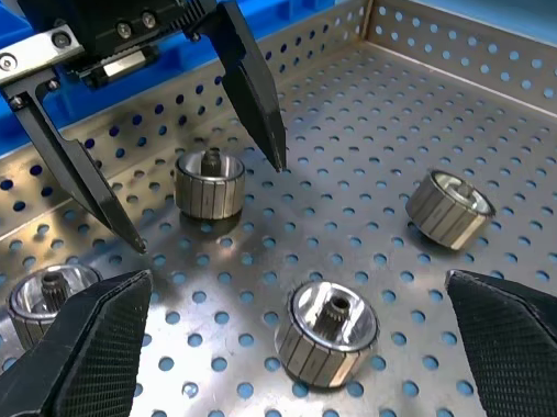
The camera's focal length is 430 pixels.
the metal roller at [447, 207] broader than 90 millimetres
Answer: No
